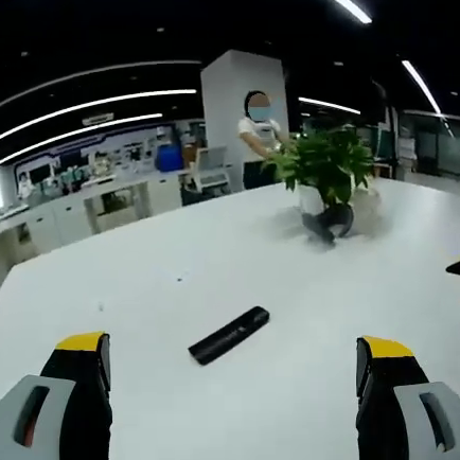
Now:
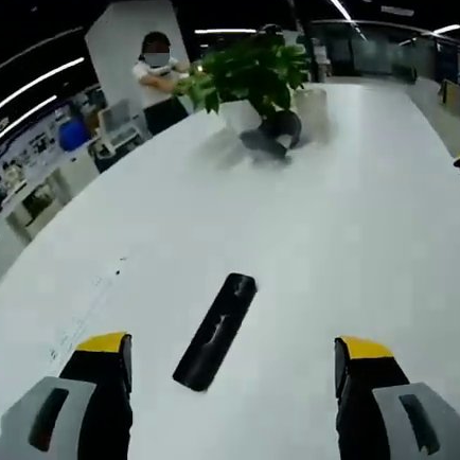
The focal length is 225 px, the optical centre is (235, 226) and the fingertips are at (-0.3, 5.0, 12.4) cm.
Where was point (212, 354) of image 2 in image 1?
[223, 346]
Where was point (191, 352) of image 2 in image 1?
[209, 339]
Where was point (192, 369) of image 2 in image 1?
[204, 349]
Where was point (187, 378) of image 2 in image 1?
[198, 354]
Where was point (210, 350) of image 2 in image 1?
[223, 343]
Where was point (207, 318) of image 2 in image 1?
[229, 325]
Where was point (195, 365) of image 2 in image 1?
[208, 348]
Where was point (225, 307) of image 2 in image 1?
[245, 323]
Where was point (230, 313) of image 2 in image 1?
[246, 328]
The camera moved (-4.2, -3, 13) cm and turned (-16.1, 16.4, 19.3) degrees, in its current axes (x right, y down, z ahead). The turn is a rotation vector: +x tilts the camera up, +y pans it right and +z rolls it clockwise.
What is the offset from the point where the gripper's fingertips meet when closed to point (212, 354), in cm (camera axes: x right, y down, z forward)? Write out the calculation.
Same point in image 1: (223, 346)
Lens distortion: large, but it has little effect on this depth
Without the rotation = (223, 346) rotated by (16.1, -16.4, -19.3) degrees = (190, 285)
Disparity in y = 285 - 354 = -69 px
Pixels from centre = 285 - 226 = 59 px
Depth = (focal length · move down - pixels from centre · move ahead) / disparity = (225 · (-3) - 59 · 13) / (-69) = (-675 - 767) / (-69) = -1442 / (-69) = 20.9 cm
Right of the camera ≈ -2.4 cm
Down from the camera ≈ 13.5 cm
From the fingertips = (right, down, depth) - fingertips = (-2.4, 13.5, 20.9) - (-0.3, 5.0, 12.4) = (-2.1, 8.5, 8.5) cm
Between the fingers? no
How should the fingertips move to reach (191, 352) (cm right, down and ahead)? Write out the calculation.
Same point in image 1: (209, 339)
Lens distortion: large, but it has little effect on this depth
Without the rotation = (209, 339) rotated by (16.1, -16.4, -19.3) degrees = (175, 285)
Disparity in y = 285 - 352 = -67 px
Pixels from centre = 285 - 226 = 59 px
Depth = (focal length · move down - pixels from centre · move ahead) / disparity = (225 · (-3) - 59 · 13) / (-67) = (-675 - 767) / (-67) = -1442 / (-67) = 21.5 cm
Right of the camera ≈ -4.8 cm
Down from the camera ≈ 13.8 cm
From the fingertips = (right, down, depth) - fingertips = (-4.8, 13.8, 21.5) - (-0.3, 5.0, 12.4) = (-4.5, 8.8, 9.1) cm
Between the fingers? no
